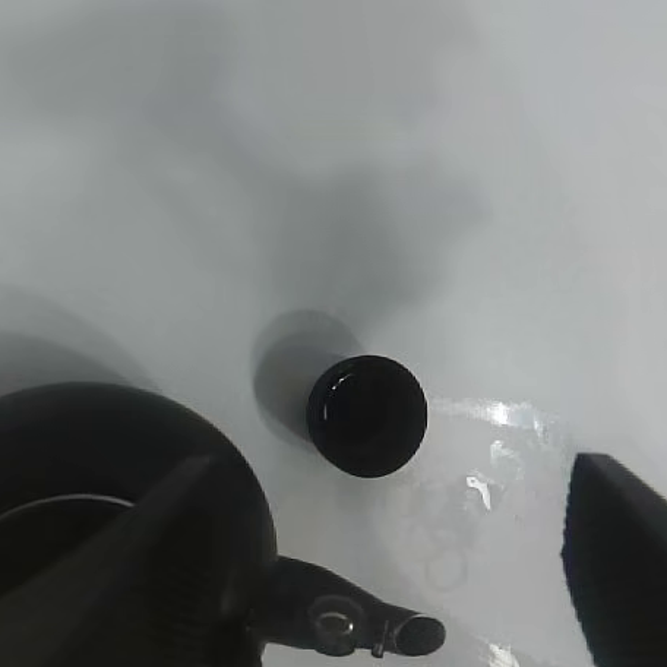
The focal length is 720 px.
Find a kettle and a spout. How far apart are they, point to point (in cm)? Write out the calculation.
Kettle: pixel (106, 566), depth ≈ 8.3 cm
Spout: pixel (310, 607), depth ≈ 23.8 cm
Difference in the image plane ≈ 6.7 cm
Depth difference = 23.8 - 8.3 = 15.5 cm
Distance = √(difference in the image plane² + depth difference²) = √(6.7² + 15.5²) = 16.9 cm
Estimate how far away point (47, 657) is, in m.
0.07
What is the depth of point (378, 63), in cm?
34.8
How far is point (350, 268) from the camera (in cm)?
33.2
